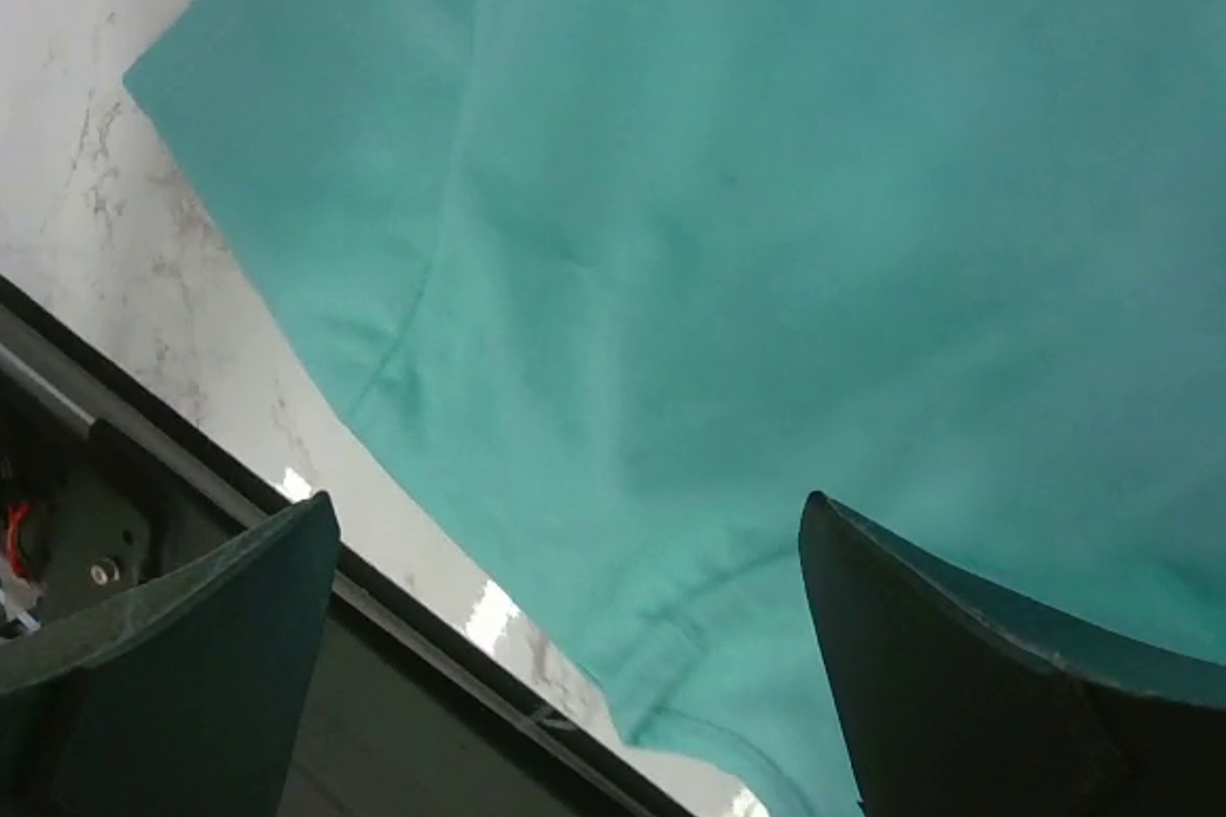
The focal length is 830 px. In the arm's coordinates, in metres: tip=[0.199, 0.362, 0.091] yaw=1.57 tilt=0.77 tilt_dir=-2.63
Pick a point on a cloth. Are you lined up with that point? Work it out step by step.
Cloth: pixel (668, 216)
Spot straight below the gripper: (704, 419)
Offset right in the picture ~ -0.011 m
Offset up in the picture ~ 0.053 m
Picture right, in the arm's axes = (cos(yaw), sin(yaw)) = (cos(1.57), sin(1.57)) = (0.001, 1.000)
Picture up, in the arm's axes = (-sin(yaw), cos(yaw)) = (-1.000, 0.001)
Move = offset right * picture right + offset up * picture up = -0.011 * (0.001, 1.000) + 0.053 * (-1.000, 0.001) = (-0.053, -0.011) m
New position = tip + move = (0.199, 0.362) + (-0.053, -0.011) = (0.146, 0.351) m
Length of the move = sqrt((-0.053)**2 + (-0.011)**2) = 0.054 m
Lined up (within 0.02 m)? 0.054 >= 0.02, so no
